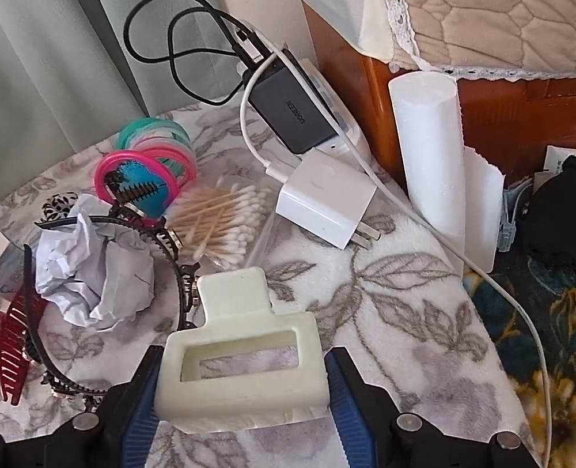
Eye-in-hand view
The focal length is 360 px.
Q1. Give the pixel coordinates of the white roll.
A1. (427, 153)

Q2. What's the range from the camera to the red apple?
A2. I can't find the red apple in this picture.

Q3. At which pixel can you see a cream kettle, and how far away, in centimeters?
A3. I can't spot any cream kettle.

